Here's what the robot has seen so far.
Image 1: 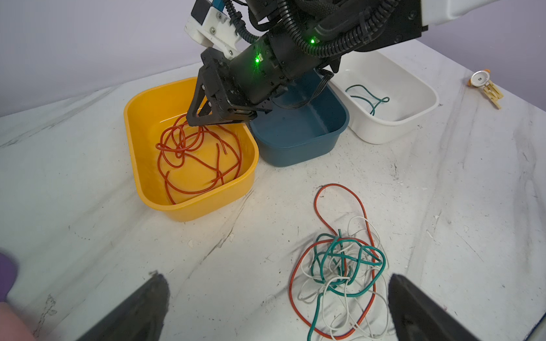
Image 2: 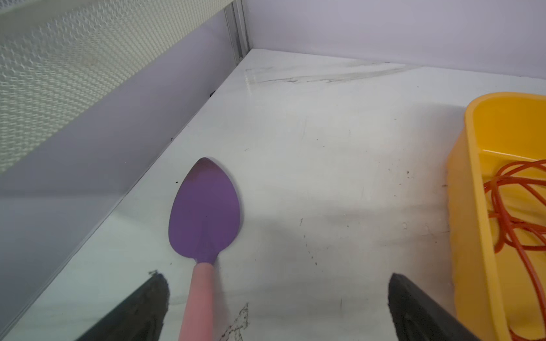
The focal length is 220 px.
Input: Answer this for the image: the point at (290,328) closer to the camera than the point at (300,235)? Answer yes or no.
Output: yes
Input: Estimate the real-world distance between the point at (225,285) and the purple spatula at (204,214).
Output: My estimate is 6.7 cm.
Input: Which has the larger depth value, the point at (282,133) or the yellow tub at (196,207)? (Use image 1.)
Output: It's the point at (282,133).
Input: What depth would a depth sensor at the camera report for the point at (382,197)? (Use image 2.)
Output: 22.2 cm from the camera.
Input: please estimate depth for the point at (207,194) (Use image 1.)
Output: Around 27.8 cm.
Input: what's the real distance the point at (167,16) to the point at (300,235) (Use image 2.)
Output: I get 19.4 cm.
